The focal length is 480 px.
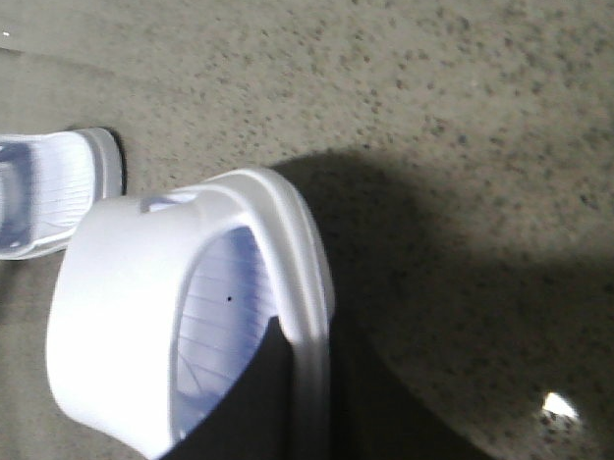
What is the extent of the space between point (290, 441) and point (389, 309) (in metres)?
0.101

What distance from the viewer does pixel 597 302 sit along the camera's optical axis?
0.118m

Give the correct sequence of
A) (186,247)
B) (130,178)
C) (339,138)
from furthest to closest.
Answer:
(130,178) > (339,138) > (186,247)

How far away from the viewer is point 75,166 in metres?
0.311

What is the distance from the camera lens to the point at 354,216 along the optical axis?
0.176 meters

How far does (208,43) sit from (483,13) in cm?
15.6

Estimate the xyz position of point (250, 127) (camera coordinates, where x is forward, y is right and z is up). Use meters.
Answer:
(0.224, -0.027, 0.048)

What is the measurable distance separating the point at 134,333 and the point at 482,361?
0.315ft

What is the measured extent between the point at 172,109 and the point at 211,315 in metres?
0.162

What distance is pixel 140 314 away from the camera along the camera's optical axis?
0.124 meters

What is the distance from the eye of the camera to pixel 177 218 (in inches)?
5.27

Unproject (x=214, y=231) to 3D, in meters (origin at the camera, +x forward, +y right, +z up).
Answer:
(0.125, -0.024, 0.000)

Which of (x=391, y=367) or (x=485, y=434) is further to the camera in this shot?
(x=391, y=367)

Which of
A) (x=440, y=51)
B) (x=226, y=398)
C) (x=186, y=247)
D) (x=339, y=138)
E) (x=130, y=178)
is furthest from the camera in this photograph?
(x=130, y=178)

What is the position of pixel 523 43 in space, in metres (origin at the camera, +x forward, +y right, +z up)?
(0.133, 0.060, 0.052)

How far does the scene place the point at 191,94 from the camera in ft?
0.867

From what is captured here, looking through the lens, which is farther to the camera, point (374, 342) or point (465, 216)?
point (374, 342)

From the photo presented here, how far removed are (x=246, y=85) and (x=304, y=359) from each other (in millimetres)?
166

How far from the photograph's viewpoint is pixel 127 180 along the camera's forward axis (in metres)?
0.320

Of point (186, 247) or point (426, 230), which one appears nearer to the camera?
point (186, 247)

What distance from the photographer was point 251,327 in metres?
0.154

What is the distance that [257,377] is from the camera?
8.6cm

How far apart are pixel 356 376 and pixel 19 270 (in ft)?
1.681
